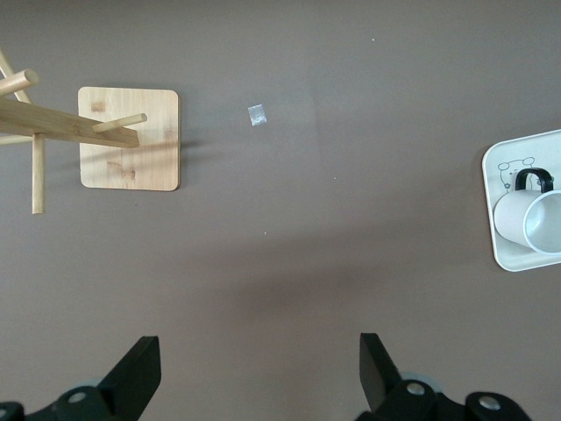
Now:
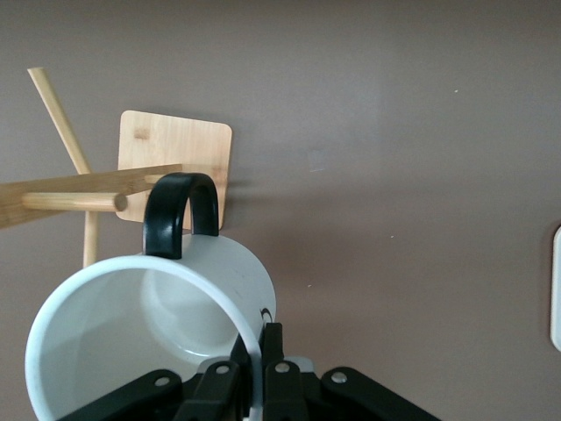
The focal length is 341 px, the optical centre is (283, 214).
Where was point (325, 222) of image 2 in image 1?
[272, 170]
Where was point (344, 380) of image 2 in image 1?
on the gripper
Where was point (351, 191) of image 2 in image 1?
[291, 140]
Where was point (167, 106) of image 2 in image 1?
[119, 80]
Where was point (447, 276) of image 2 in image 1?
[390, 210]
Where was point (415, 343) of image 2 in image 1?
[370, 277]
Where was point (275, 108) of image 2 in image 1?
[215, 72]
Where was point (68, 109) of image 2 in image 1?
[31, 92]
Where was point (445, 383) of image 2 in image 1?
[404, 314]
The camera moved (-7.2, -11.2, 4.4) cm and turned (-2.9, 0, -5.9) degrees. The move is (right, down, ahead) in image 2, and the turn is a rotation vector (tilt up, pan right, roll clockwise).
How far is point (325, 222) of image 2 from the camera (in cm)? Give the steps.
Same point in image 1: (272, 170)
Lens distortion: small
Corrected for the turn = (272, 170) rotated by (2.9, 0, 5.9) degrees = (277, 151)
Parallax in y = 151 - 222 = -71 px
Pixels from centre = 151 - 214 = -63 px
Depth = (focal length * move down - pixels from centre * move ahead) / parallax = (341 * (-11.2) - (-63) * 4.4) / (-71) = (-3819.2 - (-277.2)) / (-71) = -3542 / (-71) = 49.9 cm
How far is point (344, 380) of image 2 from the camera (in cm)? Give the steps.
Same point in image 1: it moves with the camera, so can't triangulate
Depth by eye ~ 10.7 cm
